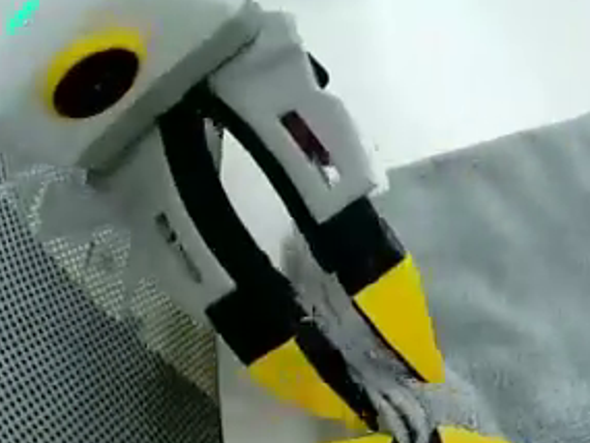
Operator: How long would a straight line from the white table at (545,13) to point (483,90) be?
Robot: 0.169 m.
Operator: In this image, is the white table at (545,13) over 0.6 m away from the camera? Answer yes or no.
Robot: No.
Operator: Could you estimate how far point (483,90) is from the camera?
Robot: 0.285 m.
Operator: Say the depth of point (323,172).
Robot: 0.135 m.
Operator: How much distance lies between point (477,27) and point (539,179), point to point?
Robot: 0.210 m.
